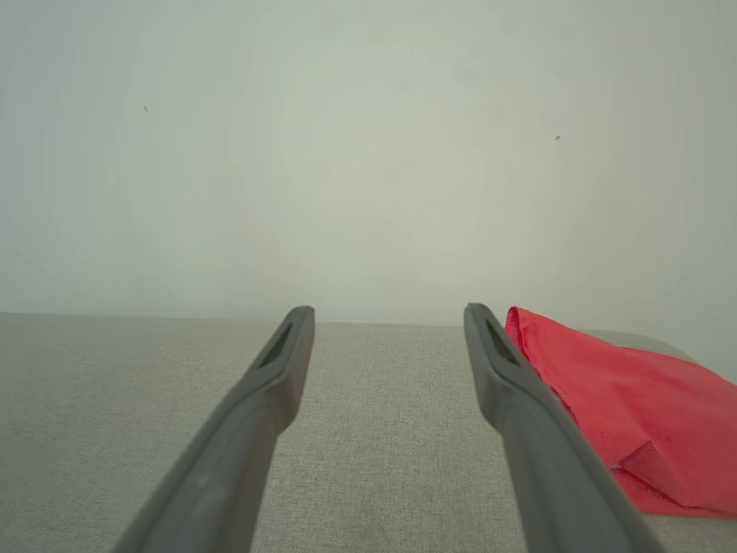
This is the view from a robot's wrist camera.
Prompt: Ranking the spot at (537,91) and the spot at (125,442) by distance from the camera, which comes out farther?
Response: The spot at (537,91).

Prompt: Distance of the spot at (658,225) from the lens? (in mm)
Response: About 515 mm.

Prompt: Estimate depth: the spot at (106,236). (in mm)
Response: About 653 mm.

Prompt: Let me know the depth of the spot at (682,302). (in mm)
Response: About 545 mm.

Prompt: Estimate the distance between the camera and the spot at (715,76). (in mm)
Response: About 446 mm.

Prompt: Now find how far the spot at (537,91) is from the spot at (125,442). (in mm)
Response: About 578 mm.

